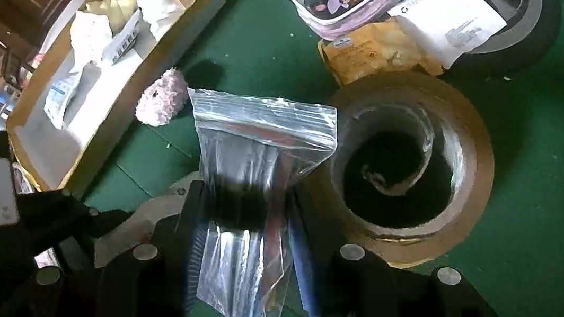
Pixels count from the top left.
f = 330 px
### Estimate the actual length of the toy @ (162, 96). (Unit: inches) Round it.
approx. 2 in

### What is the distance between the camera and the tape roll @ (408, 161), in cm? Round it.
approx. 19 cm

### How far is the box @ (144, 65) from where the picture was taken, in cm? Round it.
approx. 30 cm

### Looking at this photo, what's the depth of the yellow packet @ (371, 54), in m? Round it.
approx. 0.21 m

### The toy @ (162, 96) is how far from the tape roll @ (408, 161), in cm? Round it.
approx. 21 cm

